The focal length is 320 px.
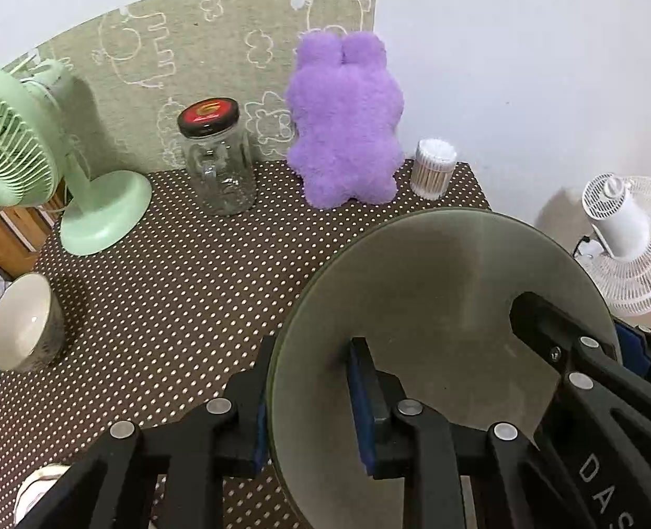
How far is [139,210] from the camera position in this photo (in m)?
0.40

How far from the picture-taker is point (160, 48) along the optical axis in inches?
11.98

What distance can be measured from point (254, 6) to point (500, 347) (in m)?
0.41

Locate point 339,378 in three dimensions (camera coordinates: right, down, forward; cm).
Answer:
(0.5, 4.3, 11.7)

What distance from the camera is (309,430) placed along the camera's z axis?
0.10 m

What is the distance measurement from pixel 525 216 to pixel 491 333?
616mm

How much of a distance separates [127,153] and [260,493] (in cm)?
50.4

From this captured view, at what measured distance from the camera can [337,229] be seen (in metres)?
0.39

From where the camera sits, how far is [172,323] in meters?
0.31

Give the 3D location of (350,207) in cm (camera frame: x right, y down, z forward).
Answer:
(3.3, -7.3, 40.9)

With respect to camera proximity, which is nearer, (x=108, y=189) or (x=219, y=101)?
(x=219, y=101)

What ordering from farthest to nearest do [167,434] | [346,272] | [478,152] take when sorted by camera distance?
[478,152] → [346,272] → [167,434]

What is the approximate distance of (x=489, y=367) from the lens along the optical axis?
13.5cm

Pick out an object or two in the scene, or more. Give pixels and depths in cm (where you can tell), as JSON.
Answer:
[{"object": "brown dotted tablecloth", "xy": [181, 273], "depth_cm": 34.5}, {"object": "round grey-green plate", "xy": [443, 305], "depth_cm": 13.1}, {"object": "green desk fan", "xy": [5, 147]}, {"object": "purple plush", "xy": [344, 121], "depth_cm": 32.9}, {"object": "white dish", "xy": [37, 482]}, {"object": "cream-lined bowl", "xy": [25, 325]}]

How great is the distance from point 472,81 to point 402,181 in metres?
0.19

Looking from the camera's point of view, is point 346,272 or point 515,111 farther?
point 515,111

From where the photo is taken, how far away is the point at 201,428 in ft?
0.22

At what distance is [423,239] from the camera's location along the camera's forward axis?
4.52 inches
